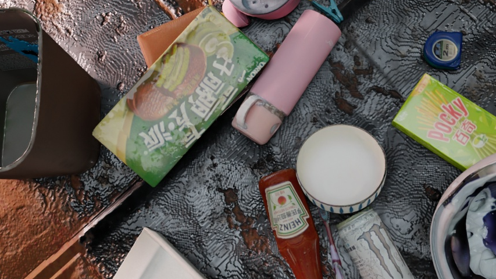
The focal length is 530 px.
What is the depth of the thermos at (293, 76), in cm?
74.8
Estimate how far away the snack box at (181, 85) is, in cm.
74.0
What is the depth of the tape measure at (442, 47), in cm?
76.7
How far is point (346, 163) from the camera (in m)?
0.67
